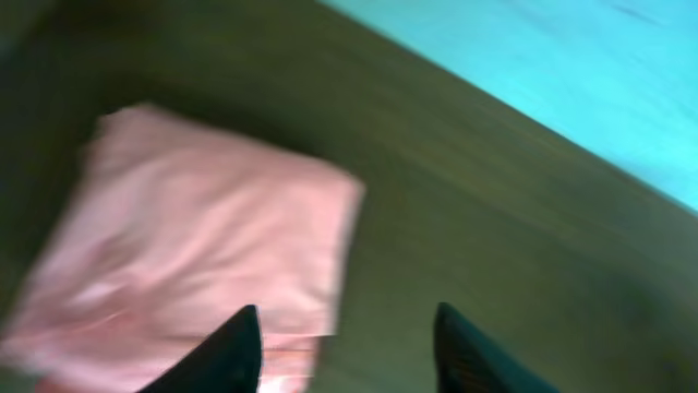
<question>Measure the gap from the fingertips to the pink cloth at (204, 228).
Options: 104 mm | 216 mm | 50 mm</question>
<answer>216 mm</answer>
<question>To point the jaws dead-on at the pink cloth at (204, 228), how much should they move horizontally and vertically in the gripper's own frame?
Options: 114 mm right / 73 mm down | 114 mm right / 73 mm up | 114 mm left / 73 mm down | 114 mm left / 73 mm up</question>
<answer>114 mm left / 73 mm down</answer>
